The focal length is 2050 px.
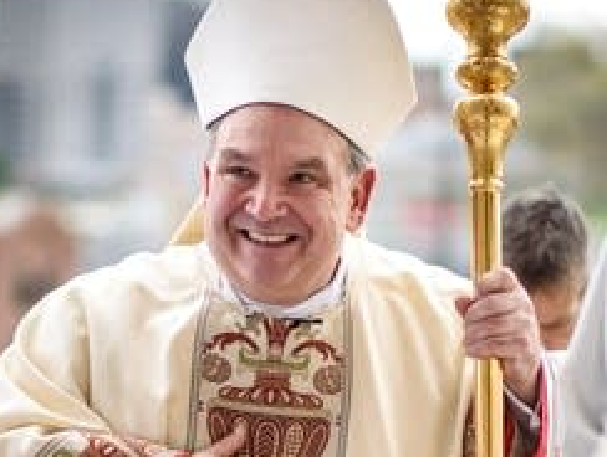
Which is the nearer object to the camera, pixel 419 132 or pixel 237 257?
pixel 237 257

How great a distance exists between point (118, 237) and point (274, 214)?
49.4ft

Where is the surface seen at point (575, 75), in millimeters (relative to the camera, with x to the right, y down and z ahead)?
(2278, -1279, 17195)

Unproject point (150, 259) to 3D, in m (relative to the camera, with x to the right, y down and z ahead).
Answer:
(-0.28, 0.06, 3.73)

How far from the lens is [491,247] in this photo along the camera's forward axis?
133 inches

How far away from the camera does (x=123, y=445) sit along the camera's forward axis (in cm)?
338

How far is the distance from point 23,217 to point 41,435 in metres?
14.8

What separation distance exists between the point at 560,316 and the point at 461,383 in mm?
703

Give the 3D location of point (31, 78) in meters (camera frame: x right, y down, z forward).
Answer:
(-2.35, -1.30, 17.69)

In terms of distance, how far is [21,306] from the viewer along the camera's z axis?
1835cm

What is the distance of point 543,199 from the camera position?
4.31m

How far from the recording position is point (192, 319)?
3.56 metres

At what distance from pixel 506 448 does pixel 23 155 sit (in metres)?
14.8

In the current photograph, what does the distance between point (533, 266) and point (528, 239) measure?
6 centimetres

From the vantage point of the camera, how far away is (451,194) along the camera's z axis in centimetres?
1630

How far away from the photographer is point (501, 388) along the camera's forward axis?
3.34m

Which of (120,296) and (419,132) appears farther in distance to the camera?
(419,132)

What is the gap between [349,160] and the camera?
11.9 ft

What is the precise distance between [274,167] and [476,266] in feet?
1.25

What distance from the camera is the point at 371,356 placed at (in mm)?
3549

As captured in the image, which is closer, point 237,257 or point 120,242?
point 237,257
